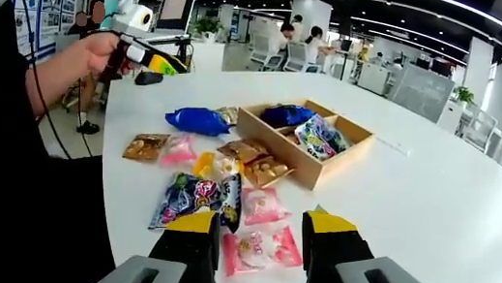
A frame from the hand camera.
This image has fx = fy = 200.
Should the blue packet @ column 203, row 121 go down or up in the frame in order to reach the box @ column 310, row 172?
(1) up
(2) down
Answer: 2
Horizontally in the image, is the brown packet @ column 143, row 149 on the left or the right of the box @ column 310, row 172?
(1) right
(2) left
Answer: 2
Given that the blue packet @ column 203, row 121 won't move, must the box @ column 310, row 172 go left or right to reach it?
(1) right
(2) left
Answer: 2
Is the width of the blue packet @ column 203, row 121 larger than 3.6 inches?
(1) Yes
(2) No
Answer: 2
